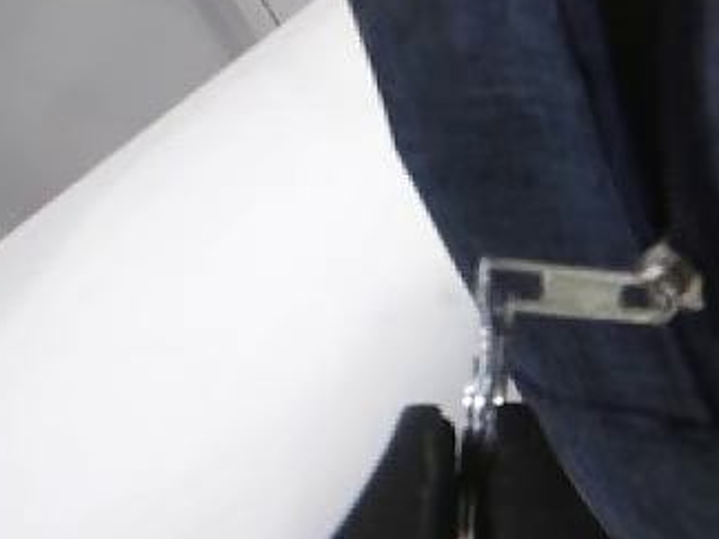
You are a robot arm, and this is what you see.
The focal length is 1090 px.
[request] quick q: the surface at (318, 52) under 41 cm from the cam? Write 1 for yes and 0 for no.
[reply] 0
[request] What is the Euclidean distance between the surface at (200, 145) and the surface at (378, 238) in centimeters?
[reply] 23.5
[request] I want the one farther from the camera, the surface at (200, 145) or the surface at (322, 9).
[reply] surface at (322, 9)
